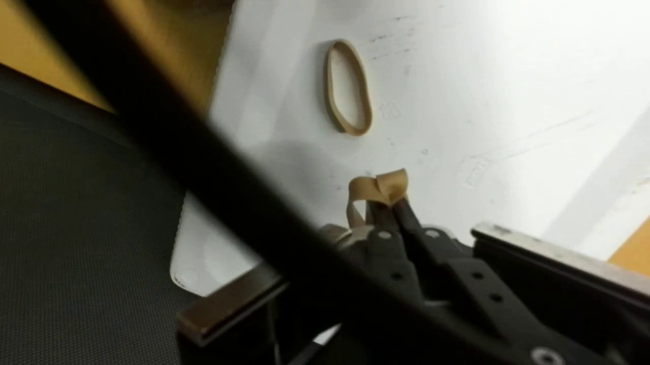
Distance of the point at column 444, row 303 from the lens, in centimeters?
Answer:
9.9 cm
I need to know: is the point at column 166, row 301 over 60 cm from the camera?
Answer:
nope
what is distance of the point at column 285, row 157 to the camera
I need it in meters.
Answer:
0.239 m
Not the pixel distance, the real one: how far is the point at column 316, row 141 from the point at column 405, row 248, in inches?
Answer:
4.7 in
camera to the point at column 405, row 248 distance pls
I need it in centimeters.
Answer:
12.7 cm
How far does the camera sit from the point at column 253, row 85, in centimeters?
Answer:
22.1 cm
